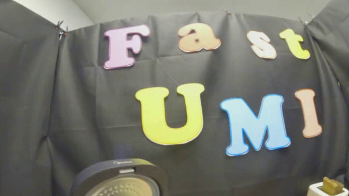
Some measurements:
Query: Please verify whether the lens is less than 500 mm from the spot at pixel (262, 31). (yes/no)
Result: no
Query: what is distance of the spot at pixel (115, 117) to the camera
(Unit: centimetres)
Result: 89.6
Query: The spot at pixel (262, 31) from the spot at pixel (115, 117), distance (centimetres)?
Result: 117.2
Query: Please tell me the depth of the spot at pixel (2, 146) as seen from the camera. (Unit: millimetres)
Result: 503
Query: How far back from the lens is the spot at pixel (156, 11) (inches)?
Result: 113.3
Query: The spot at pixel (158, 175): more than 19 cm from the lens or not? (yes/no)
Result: yes
